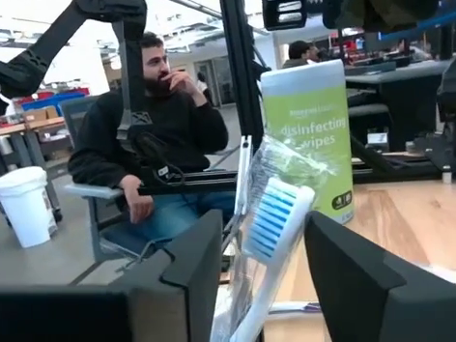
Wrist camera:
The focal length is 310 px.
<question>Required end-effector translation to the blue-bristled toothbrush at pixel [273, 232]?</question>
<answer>right 0.003 metres, down 0.002 metres, back 0.004 metres</answer>
